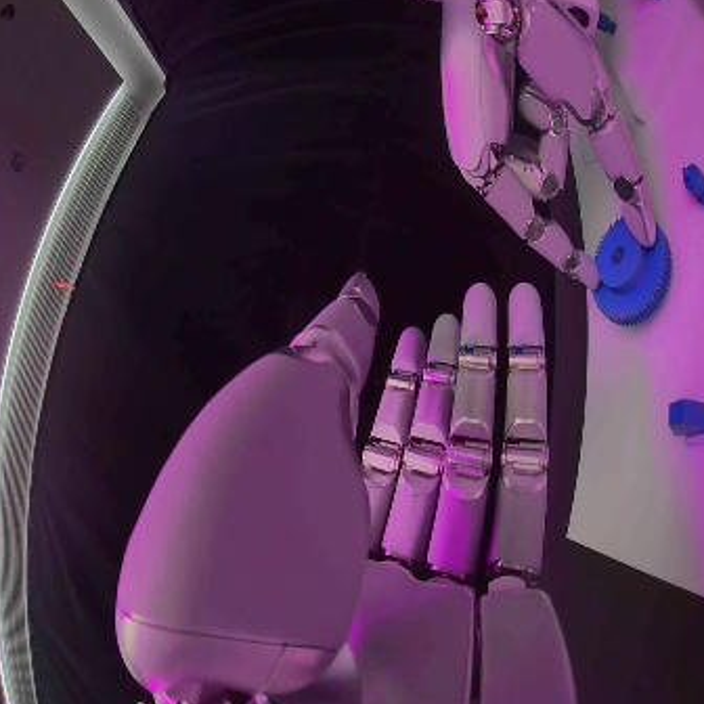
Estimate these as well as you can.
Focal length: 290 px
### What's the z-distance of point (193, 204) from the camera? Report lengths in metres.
About 0.837 metres.

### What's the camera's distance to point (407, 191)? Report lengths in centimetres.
About 69.3 centimetres.

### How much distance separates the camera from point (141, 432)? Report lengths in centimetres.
Point (141, 432) sits about 67.6 centimetres away.

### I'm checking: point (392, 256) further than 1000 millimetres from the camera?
no

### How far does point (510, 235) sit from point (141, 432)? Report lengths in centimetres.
I'd say 108.3 centimetres.

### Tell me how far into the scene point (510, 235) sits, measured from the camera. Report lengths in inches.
About 24.3 inches from the camera.

